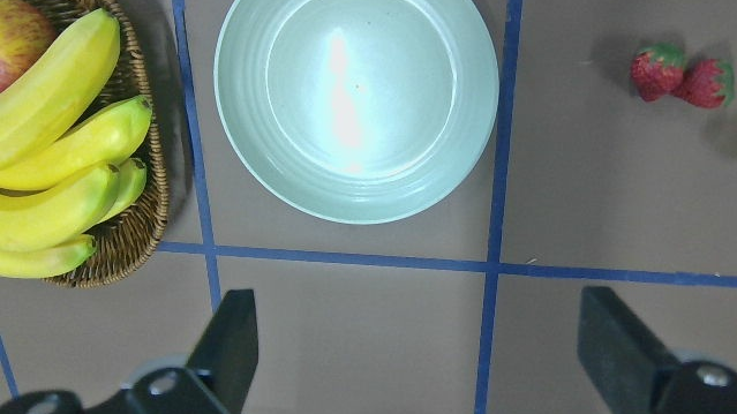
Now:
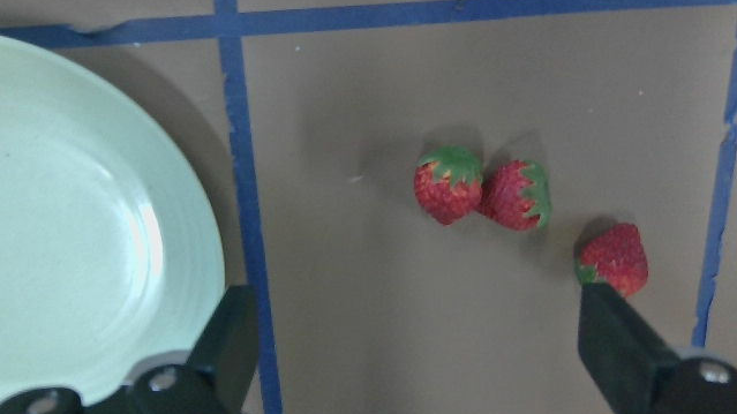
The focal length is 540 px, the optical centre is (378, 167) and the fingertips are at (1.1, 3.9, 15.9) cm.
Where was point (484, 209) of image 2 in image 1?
[681, 91]
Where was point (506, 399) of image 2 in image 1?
[669, 245]
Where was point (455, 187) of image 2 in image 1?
[665, 69]
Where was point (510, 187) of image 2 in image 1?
[705, 74]
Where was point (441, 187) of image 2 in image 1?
[655, 68]
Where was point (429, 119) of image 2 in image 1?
[648, 24]
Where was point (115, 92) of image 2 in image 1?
out of view
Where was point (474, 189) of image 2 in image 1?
[679, 72]
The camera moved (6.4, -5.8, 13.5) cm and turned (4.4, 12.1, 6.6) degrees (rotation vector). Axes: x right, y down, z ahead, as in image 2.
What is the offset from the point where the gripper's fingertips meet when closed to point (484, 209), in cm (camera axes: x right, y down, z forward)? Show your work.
Match in image 1: (681, 91)
Lens distortion: small
Corrected for the turn = (681, 91) rotated by (-4.4, -12.1, -6.6) degrees = (536, 113)
Disparity in y = 113 - 209 = -96 px
Pixels from centre = 113 - 167 = -54 px
Depth = (focal length * move down - pixels from centre * move ahead) / disparity = (540 * (-5.8) - (-54) * 13.5) / (-96) = (-3132 - (-729)) / (-96) = -2403 / (-96) = 25.0 cm
Right of the camera = (x - centre x) * depth / focal length = (484 - 378) * 25.0 / 540 = 4.9 cm
Down from the camera = (y - centre y) * depth / focal length = (209 - 167) * 25.0 / 540 = 1.9 cm
Offset = (right, down, depth) - fingertips = (4.9, 1.9, 25.0) - (1.1, 3.9, 15.9) = (3.8, -2.0, 9.1) cm
Is that point where the fingertips would close? no
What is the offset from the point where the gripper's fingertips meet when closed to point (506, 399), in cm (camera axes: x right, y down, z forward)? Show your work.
Match in image 1: (669, 245)
Lens distortion: small
Corrected for the turn = (669, 245) rotated by (-4.4, -12.1, -6.6) degrees = (546, 254)
Disparity in y = 254 - 399 = -145 px
Pixels from centre = 254 - 167 = 87 px
Depth = (focal length * move down - pixels from centre * move ahead) / disparity = (540 * (-5.8) - 87 * 13.5) / (-145) = (-3132 - 1174.5) / (-145) = -4306.5 / (-145) = 29.7 cm
Right of the camera = (x - centre x) * depth / focal length = (506 - 378) * 29.7 / 540 = 7.0 cm
Down from the camera = (y - centre y) * depth / focal length = (399 - 167) * 29.7 / 540 = 12.8 cm
Offset = (right, down, depth) - fingertips = (7.0, 12.8, 29.7) - (1.1, 3.9, 15.9) = (5.9, 8.9, 13.8) cm
Is that point where the fingertips would close? no
